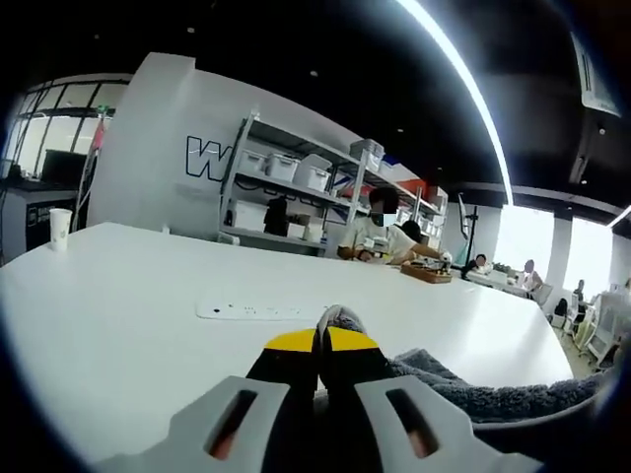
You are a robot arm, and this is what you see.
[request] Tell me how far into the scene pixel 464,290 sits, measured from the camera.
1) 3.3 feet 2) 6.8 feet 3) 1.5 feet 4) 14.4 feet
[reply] 1)
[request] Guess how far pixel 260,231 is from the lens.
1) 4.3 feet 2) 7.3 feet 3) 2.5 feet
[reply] 2)
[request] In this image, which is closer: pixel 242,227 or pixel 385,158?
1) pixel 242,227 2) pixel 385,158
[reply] 1)
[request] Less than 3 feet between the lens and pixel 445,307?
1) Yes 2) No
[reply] 1)
